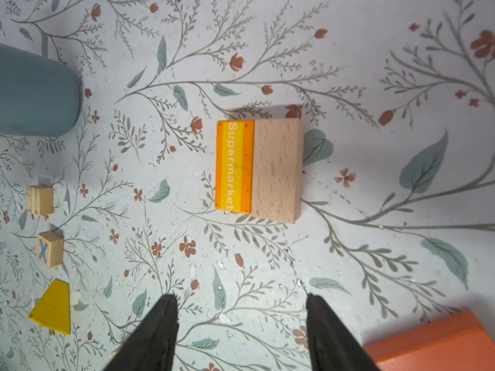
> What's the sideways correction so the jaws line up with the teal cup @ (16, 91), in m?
0.190 to the left
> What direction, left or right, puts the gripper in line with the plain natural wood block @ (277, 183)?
right
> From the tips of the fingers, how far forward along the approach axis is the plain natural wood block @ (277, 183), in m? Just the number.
0.071
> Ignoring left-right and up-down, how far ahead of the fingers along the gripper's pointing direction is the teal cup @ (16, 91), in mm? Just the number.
156
